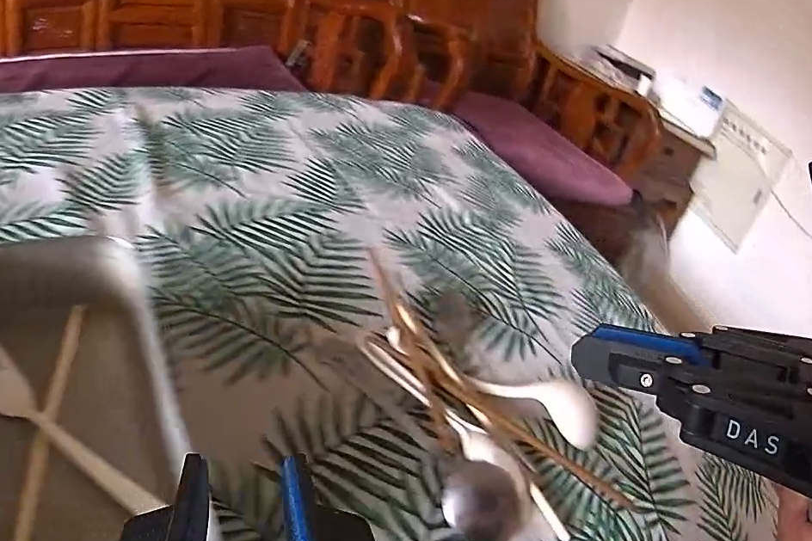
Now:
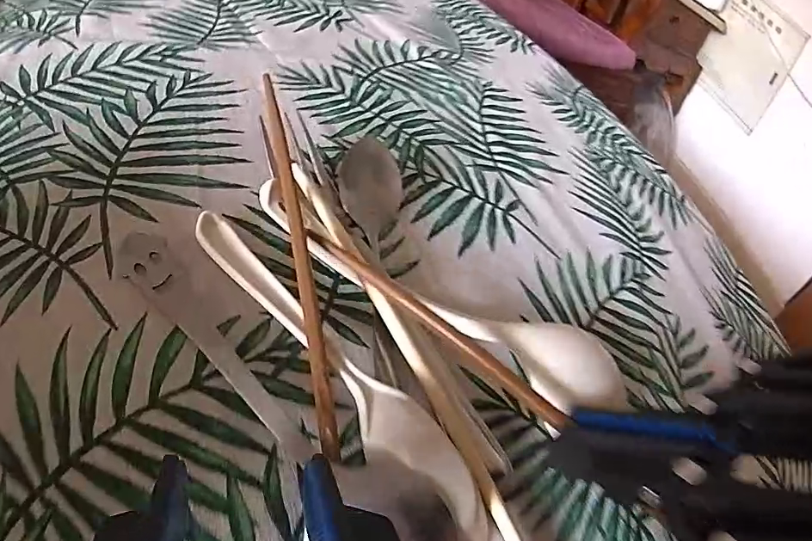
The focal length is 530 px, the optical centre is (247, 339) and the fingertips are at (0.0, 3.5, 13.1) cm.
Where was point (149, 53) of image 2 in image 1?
[298, 210]
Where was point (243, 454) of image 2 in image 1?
[405, 460]
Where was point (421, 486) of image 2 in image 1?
[496, 476]
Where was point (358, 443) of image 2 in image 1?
[462, 454]
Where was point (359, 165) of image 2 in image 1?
[448, 307]
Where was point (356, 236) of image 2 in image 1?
[445, 350]
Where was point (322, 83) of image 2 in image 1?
[414, 245]
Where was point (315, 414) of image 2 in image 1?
[439, 442]
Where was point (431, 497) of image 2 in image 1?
[501, 482]
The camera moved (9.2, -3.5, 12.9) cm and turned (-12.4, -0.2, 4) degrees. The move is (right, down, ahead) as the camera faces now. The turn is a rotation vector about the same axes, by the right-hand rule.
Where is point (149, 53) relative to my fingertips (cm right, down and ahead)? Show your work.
Same point in image 1: (298, 210)
Lens distortion: too large to triangulate
Depth by eye ≈ 27.6 cm
Right of the camera ≈ -5.8 cm
Down from the camera ≈ -16.9 cm
Offset = (right, down, depth) - fingertips = (-5.8, -16.9, 27.6) - (0.0, 3.5, 13.1) = (-5.8, -20.4, 14.5) cm
Between the fingers? no
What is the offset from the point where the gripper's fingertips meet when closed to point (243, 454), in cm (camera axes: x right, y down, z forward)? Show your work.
Same point in image 1: (405, 460)
Lens distortion: too large to triangulate
Depth by eye ≈ 15.6 cm
Right of the camera = (x - centre x) · depth / focal length = (243 - 247) · 15.6 / 530 = -0.1 cm
Down from the camera = (y - centre y) · depth / focal length = (454 - 339) · 15.6 / 530 = 3.4 cm
Offset = (right, down, depth) - fingertips = (-0.1, 3.4, 15.6) - (0.0, 3.5, 13.1) = (-0.1, -0.1, 2.5) cm
Between the fingers? no
